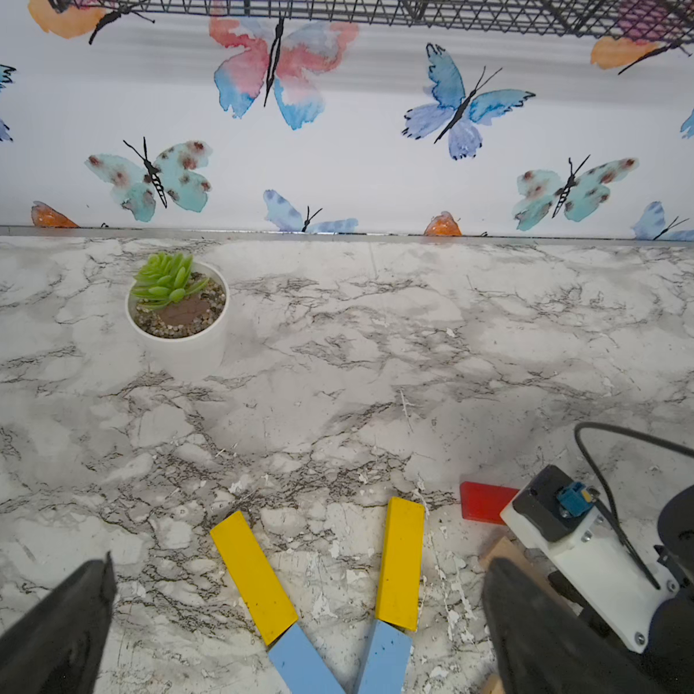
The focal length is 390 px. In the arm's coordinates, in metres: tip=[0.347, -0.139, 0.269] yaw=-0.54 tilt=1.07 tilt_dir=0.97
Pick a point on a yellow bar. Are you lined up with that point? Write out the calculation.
Yellow bar: pixel (244, 557)
Spot straight below the gripper: (257, 618)
Error right in the picture ≈ -0.012 m
Error up in the picture ≈ 0.038 m
Picture right, in the arm's axes = (cos(yaw), sin(yaw)) = (cos(-0.54), sin(-0.54)) = (0.858, -0.514)
Picture up, in the arm's axes = (-sin(yaw), cos(yaw)) = (0.514, 0.858)
Move = error right * picture right + error up * picture up = -0.012 * (0.858, -0.514) + 0.038 * (0.514, 0.858) = (0.009, 0.039) m
Goal = tip + move = (0.347, -0.139) + (0.009, 0.039) = (0.356, -0.100) m
Distance to move = sqrt(0.009^2 + 0.039^2) = 0.040 m
Lined up (within 0.02 m)? 0.040 >= 0.02, so no
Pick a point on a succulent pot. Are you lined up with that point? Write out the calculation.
Succulent pot: pixel (189, 357)
Spot straight below the gripper: (257, 618)
Error right in the picture ≈ -0.072 m
Error up in the picture ≈ 0.191 m
Picture right, in the arm's axes = (cos(yaw), sin(yaw)) = (cos(-0.54), sin(-0.54)) = (0.858, -0.514)
Picture up, in the arm's axes = (-sin(yaw), cos(yaw)) = (0.514, 0.858)
Move = error right * picture right + error up * picture up = -0.072 * (0.858, -0.514) + 0.191 * (0.514, 0.858) = (0.036, 0.201) m
Goal = tip + move = (0.347, -0.139) + (0.036, 0.201) = (0.383, 0.062) m
Distance to move = sqrt(0.036^2 + 0.201^2) = 0.204 m
Lined up (within 0.02 m)? 0.204 >= 0.02, so no
